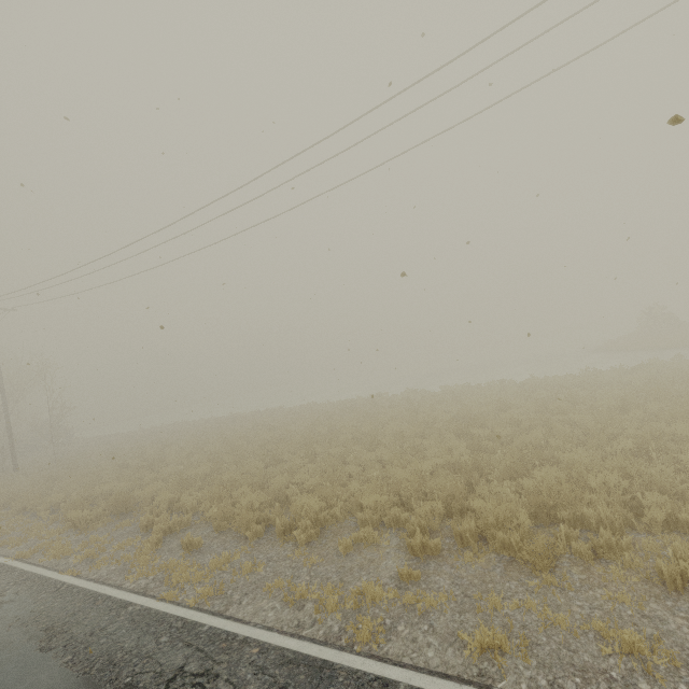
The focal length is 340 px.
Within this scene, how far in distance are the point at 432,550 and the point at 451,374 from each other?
29809 millimetres

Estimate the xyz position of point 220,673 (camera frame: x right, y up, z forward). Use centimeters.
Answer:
(-150, -397, 416)

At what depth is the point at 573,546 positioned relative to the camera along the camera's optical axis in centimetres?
522

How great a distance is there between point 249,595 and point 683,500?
7959mm

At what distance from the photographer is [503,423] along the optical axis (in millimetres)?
11633

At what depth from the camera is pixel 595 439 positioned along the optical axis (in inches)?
334

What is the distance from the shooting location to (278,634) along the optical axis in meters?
4.65

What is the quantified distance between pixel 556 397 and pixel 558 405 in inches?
74.2

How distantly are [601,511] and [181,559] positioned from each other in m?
8.17

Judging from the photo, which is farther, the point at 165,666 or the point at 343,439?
the point at 343,439

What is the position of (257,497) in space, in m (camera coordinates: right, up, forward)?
(-2.26, -4.00, 8.98)

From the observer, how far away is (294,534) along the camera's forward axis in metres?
7.04

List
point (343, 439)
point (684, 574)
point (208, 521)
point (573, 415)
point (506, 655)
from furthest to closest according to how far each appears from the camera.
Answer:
1. point (343, 439)
2. point (573, 415)
3. point (208, 521)
4. point (684, 574)
5. point (506, 655)

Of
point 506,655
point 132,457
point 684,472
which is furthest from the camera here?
point 132,457

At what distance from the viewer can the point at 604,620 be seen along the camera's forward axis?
405 centimetres

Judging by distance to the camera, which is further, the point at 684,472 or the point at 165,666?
the point at 684,472

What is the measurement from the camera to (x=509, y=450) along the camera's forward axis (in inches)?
379

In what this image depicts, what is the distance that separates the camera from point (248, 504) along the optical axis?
346 inches

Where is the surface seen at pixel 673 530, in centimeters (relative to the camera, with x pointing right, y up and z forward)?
(519, -293, 544)

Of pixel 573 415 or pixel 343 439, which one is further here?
pixel 343 439

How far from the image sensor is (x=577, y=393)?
13.9 m

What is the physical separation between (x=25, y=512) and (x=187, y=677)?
1511cm
